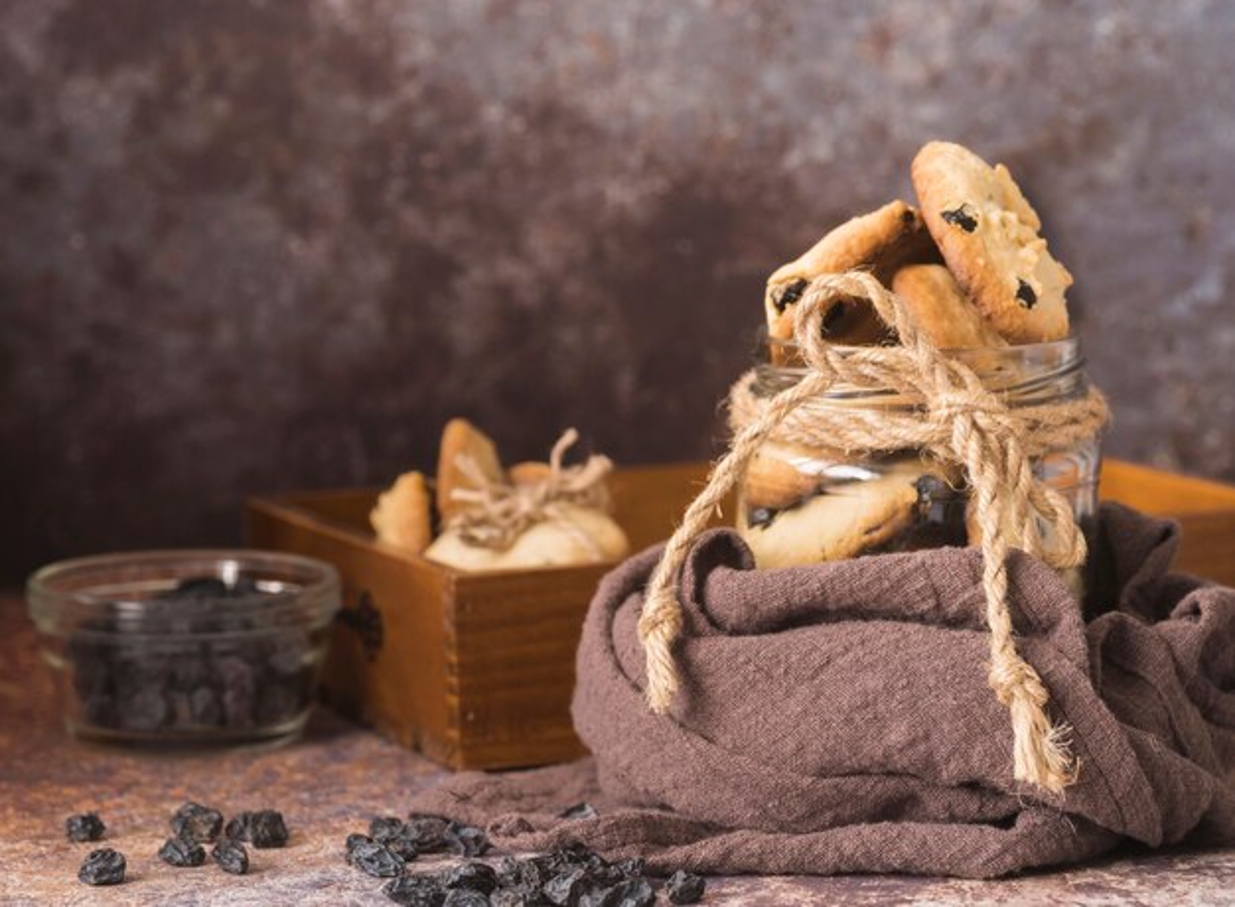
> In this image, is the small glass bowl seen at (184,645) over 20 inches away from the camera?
yes
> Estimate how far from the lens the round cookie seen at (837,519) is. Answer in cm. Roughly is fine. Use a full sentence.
The z-distance from the camera to the round cookie seen at (837,519) is 83 centimeters.
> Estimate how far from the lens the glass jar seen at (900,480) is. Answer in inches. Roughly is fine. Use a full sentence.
The camera sees the glass jar seen at (900,480) at a depth of 33 inches.
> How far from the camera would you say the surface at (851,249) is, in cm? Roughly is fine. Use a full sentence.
From the lens, the surface at (851,249) is about 83 centimeters away.
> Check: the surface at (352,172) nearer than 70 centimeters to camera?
no
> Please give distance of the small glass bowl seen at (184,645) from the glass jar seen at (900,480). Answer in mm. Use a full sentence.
From the small glass bowl seen at (184,645) to the glass jar seen at (900,480) it is 244 millimeters.
